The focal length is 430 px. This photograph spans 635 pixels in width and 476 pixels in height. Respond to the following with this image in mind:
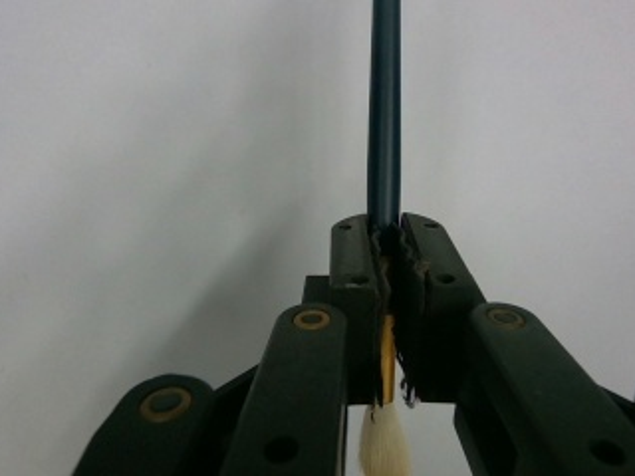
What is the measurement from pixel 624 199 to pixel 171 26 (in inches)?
7.42

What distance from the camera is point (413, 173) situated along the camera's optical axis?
16.2 centimetres

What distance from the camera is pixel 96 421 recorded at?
15.4 centimetres

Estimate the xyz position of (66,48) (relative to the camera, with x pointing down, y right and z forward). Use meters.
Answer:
(-0.071, -0.094, 0.167)

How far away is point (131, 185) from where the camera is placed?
0.162 meters

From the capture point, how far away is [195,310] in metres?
0.157

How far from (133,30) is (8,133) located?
0.059 metres

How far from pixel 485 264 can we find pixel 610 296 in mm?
51

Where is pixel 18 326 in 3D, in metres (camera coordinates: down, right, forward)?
(0.031, -0.105, 0.157)

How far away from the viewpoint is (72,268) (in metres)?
0.159

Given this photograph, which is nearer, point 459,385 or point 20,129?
point 459,385

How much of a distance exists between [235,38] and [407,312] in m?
0.132

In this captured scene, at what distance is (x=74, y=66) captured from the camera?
6.55 inches

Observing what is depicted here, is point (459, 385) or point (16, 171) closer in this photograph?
point (459, 385)

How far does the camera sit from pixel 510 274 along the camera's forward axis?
6.26 inches

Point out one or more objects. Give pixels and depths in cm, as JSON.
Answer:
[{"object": "brush", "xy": [383, 110], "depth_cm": 10.2}]

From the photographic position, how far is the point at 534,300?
158 millimetres
